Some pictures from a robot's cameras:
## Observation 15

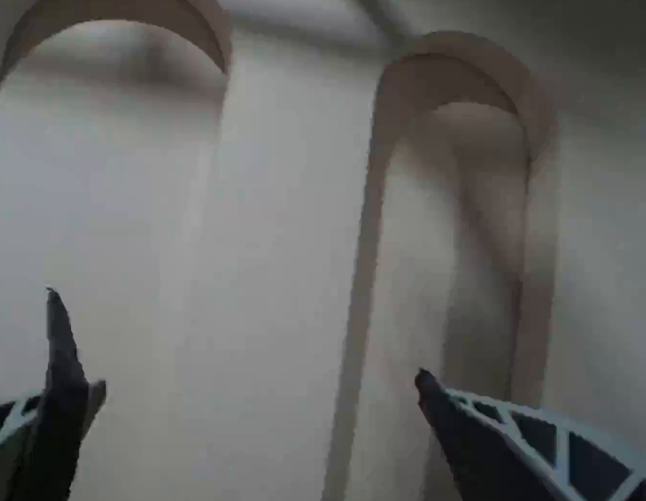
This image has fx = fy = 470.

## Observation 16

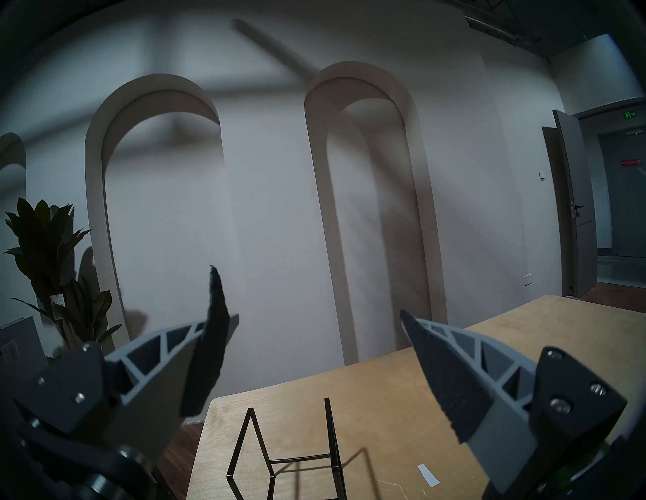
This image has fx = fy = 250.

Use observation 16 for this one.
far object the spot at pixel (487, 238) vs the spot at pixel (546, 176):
The spot at pixel (546, 176)
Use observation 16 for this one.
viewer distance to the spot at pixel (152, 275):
1.41 m
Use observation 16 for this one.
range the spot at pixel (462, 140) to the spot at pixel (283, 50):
1.38 m
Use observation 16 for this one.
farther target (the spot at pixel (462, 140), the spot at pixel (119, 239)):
The spot at pixel (462, 140)
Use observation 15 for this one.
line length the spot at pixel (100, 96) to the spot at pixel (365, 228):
1.06 m
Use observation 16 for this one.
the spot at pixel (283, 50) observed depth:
1.37 m
